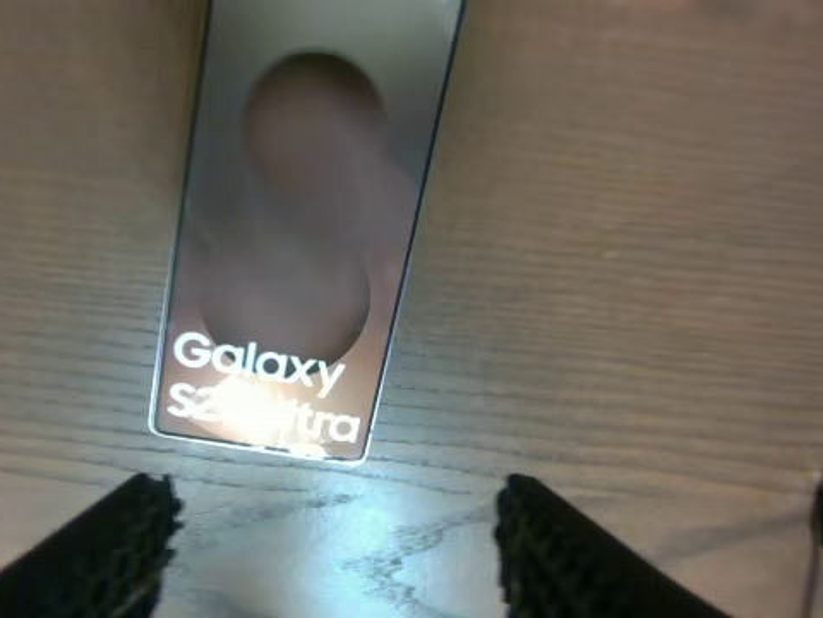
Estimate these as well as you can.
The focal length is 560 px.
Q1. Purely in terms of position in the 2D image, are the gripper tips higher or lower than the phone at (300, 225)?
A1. The gripper tips are lower in the 2D image.

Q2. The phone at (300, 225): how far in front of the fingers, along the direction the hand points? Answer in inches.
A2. Around 4.3 in forward.

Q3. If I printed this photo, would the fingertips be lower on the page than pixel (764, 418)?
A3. Yes.

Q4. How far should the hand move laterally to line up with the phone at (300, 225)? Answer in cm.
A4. Estimate: 1.2 cm to the left.

